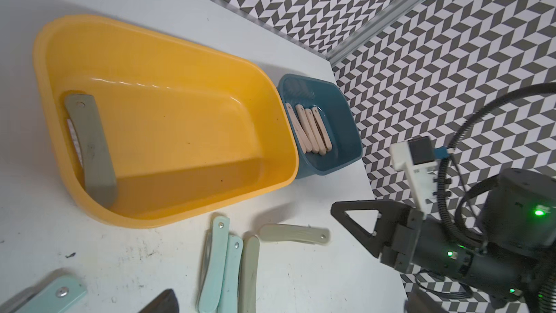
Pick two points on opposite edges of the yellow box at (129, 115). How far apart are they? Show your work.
Actual size ≈ 24.6 cm
Endpoints: (51, 138), (268, 77)
Size in pixels = √((268 − 51)² + (138 − 77)²) = 225 px
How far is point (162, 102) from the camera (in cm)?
27.9
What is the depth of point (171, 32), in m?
0.32
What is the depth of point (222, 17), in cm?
40.6
